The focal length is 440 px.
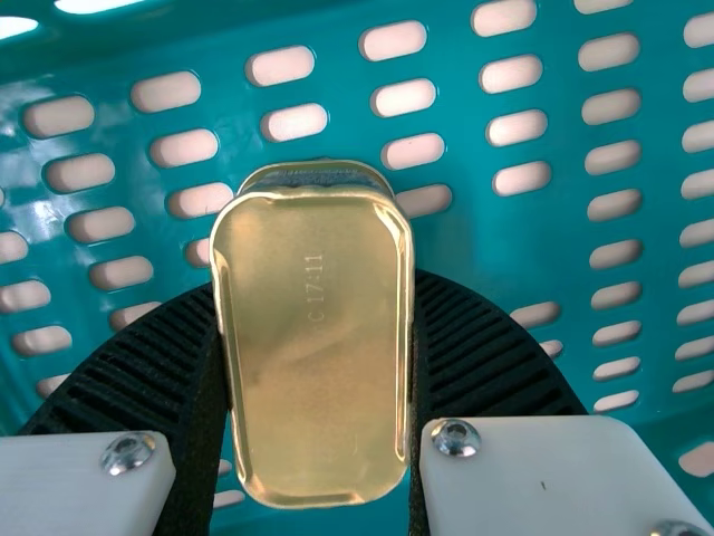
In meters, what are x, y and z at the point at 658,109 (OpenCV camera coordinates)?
(0.104, -0.052, 0.148)

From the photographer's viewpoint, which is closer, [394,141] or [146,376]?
[146,376]

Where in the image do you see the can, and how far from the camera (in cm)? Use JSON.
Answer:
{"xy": [312, 369], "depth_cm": 10.8}

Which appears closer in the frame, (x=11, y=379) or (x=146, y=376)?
(x=146, y=376)

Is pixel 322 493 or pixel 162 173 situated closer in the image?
pixel 322 493

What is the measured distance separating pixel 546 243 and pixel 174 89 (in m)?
0.137

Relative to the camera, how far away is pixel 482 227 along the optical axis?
0.513 ft

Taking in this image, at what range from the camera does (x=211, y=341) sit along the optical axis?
0.101 metres

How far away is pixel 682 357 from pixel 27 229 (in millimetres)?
258

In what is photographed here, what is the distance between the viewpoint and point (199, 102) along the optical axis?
13.4 centimetres

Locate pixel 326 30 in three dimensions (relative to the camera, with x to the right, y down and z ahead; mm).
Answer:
(-9, -69, 130)

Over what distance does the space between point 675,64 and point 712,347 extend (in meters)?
0.120

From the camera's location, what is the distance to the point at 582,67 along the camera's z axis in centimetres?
14.2

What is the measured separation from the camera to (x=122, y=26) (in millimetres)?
121

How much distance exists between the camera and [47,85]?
0.423ft

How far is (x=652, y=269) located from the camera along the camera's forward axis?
16.9 centimetres

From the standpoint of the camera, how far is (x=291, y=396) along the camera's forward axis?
11.0cm

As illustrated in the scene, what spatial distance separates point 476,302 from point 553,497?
0.191ft
